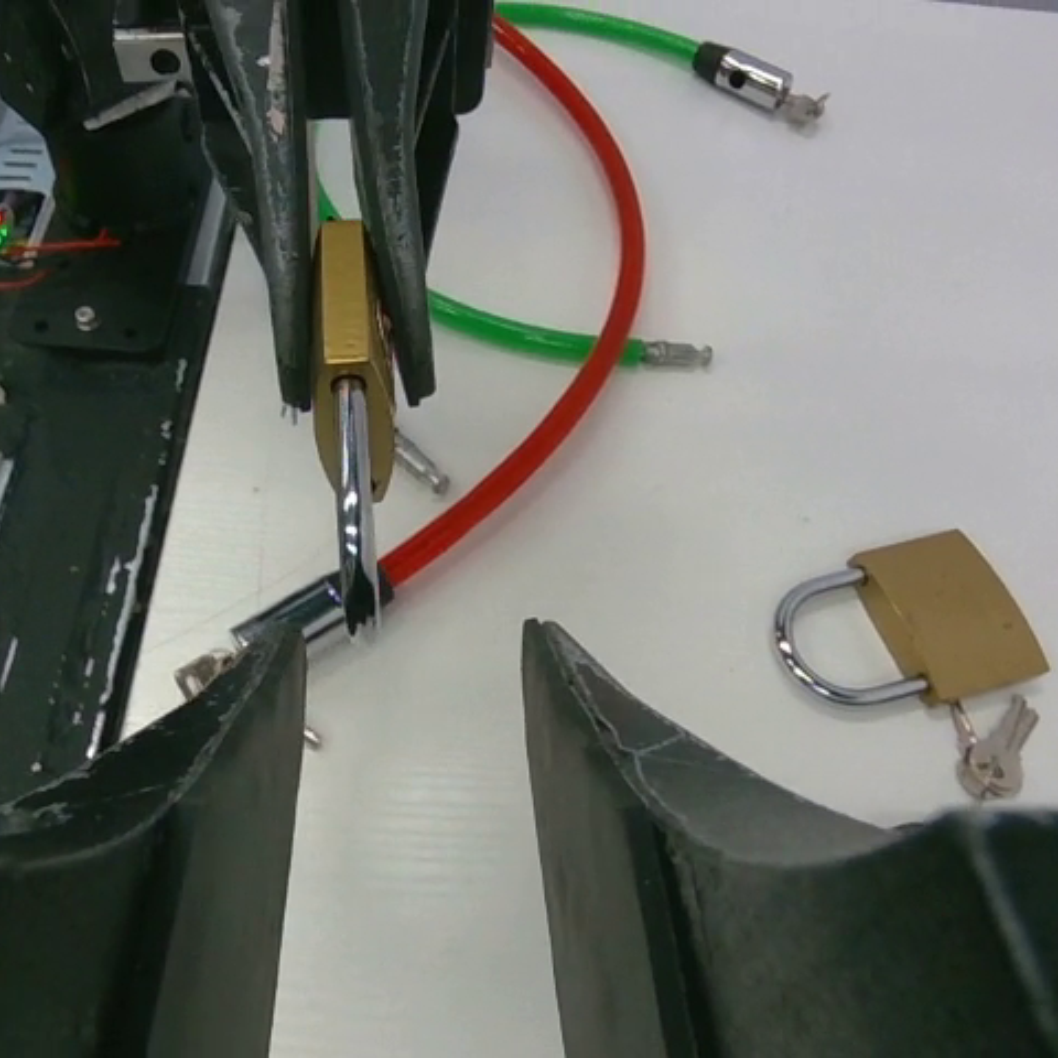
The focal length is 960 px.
Prompt: Can you estimate how wide the small brass padlock actually is (centimetres)? Roughly is fine.
Response: 6cm

Prompt: The small silver key at column 990, row 772 and the small brass padlock at column 933, row 594: distance (centimetres)? Roughly is fine.
Response: 7cm

